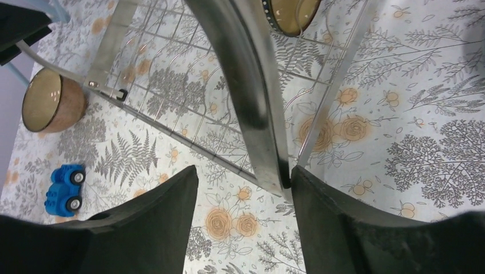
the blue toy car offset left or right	Left by 0.319 meters
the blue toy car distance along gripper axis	0.107 meters
